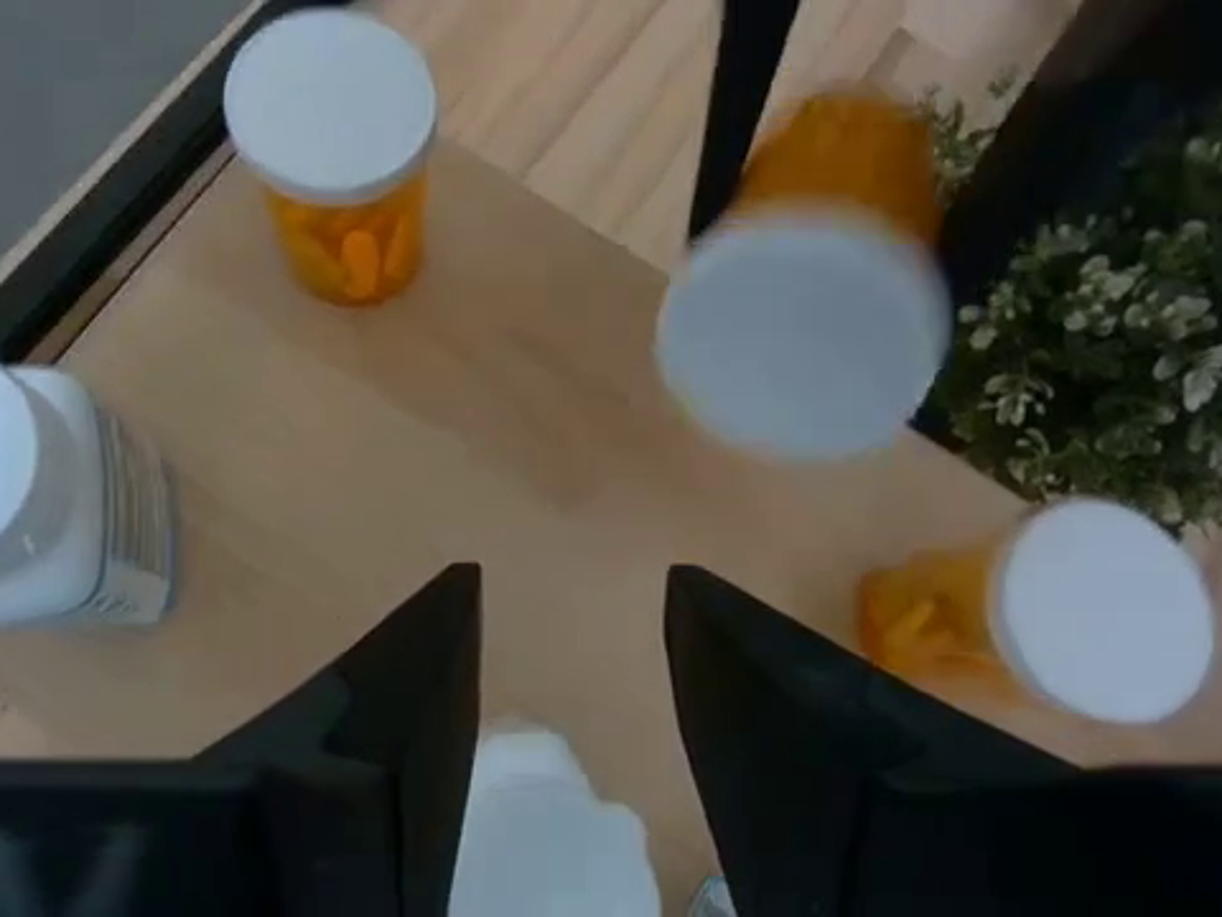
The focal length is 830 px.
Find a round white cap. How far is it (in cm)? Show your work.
Pixel: (1103, 607)
Edge pixels: (1002, 560), (1207, 663)
Size in the image = √((1207 - 1002)² + (663 - 560)²) = 229 px
Actual size ≈ 4.4 cm
Distance = focal length × actual size / size in the image = 830 × 4.4 / 229 = 15.9 cm
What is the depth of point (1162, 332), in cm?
21.9
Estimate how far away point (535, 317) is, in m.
0.242
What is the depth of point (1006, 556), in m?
0.170
